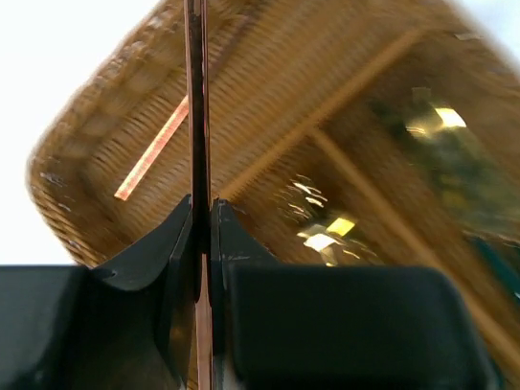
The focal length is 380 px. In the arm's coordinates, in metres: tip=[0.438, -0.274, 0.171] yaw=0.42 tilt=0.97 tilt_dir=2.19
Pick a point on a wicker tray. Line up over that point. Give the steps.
Wicker tray: pixel (325, 25)
Spot straight below the gripper: (264, 195)
Gap right in the picture ≈ 0.046 m
Gap up in the picture ≈ 0.126 m
Picture right, in the arm's axes = (cos(yaw), sin(yaw)) = (cos(0.42), sin(0.42)) = (0.913, 0.408)
Picture up, in the arm's axes = (-sin(yaw), cos(yaw)) = (-0.408, 0.913)
Move = gap right * picture right + gap up * picture up = 0.046 * (0.913, 0.408) + 0.126 * (-0.408, 0.913) = (-0.009, 0.134) m
New position = tip + move = (0.438, -0.274) + (-0.009, 0.134) = (0.429, -0.140) m
Distance to move = sqrt((-0.009)^2 + 0.134^2) = 0.134 m
Lined up before the move (within 0.02 m)? 0.134 >= 0.02, so no
